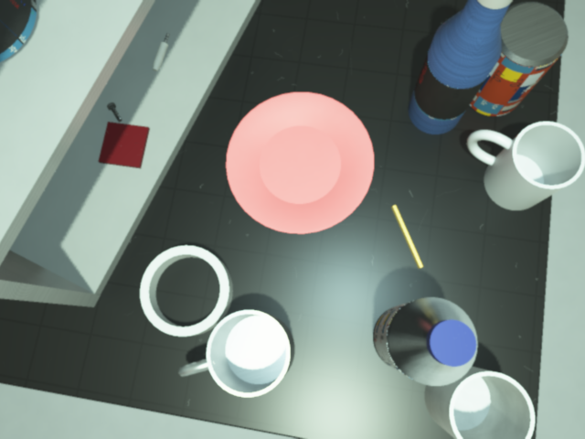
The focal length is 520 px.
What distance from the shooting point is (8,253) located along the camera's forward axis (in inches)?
21.45

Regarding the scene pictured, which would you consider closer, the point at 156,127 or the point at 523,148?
the point at 523,148

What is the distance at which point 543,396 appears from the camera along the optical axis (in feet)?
3.60

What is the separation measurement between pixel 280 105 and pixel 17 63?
10.75 inches

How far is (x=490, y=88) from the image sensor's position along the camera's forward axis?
20.99 inches

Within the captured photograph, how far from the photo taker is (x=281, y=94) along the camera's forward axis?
23.34 inches

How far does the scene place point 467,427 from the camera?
520mm

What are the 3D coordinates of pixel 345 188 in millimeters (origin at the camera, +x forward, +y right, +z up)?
(572, 58, 34)

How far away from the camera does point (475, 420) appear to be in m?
0.52

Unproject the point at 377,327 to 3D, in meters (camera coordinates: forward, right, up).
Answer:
(0.517, 0.084, -0.107)

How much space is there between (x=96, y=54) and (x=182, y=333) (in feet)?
0.92

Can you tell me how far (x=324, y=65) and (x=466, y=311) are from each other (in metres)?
0.32

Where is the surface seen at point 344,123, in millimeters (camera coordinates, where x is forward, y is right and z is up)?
(585, 58, 107)

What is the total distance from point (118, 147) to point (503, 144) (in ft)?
1.34

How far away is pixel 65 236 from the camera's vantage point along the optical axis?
0.57m

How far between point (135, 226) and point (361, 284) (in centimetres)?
25.8

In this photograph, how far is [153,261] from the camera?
1.817 ft

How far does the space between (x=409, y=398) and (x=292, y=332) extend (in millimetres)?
136

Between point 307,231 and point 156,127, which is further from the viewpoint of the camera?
point 156,127

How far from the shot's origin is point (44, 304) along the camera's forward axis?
0.58 metres
